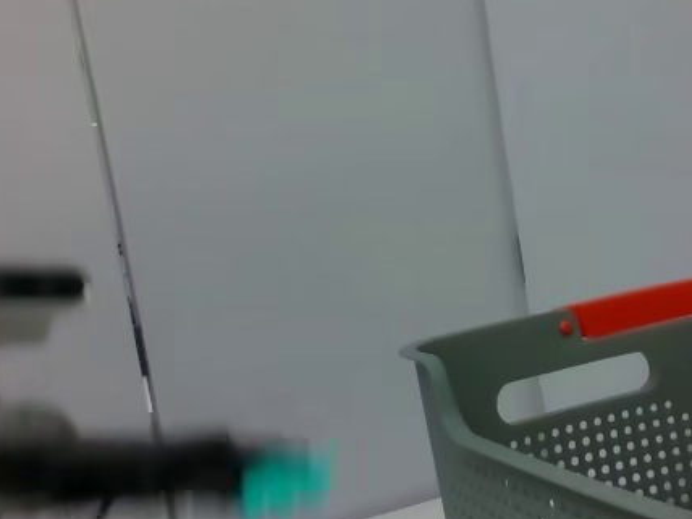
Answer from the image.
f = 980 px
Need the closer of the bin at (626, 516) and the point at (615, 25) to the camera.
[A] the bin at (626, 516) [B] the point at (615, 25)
[A] the bin at (626, 516)
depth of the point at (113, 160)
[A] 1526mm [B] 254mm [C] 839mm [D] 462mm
[C] 839mm
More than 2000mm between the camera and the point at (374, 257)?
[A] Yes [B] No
[B] No
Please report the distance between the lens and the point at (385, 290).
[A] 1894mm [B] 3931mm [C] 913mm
[C] 913mm
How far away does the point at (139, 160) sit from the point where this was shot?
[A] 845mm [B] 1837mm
[A] 845mm
